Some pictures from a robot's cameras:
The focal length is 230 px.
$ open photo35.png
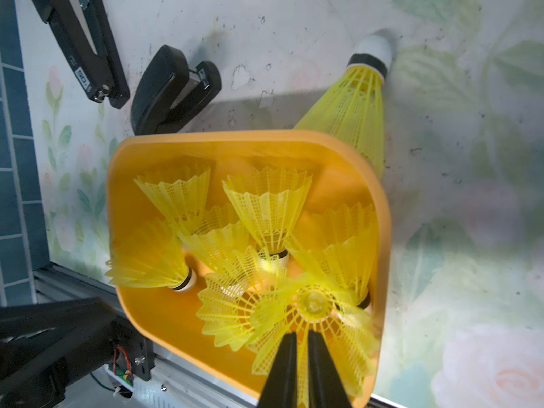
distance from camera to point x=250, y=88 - 22 centimetres
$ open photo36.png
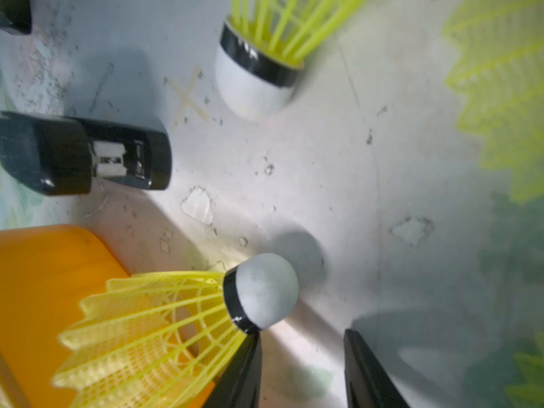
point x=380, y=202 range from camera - 8 centimetres
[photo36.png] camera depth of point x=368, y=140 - 8 centimetres
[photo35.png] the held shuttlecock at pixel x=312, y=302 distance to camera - 16 centimetres
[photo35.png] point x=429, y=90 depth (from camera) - 14 centimetres
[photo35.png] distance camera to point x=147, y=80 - 22 centimetres
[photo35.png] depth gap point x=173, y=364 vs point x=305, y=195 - 15 centimetres
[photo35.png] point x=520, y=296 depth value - 12 centimetres
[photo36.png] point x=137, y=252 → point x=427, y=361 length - 17 centimetres
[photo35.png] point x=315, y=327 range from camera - 16 centimetres
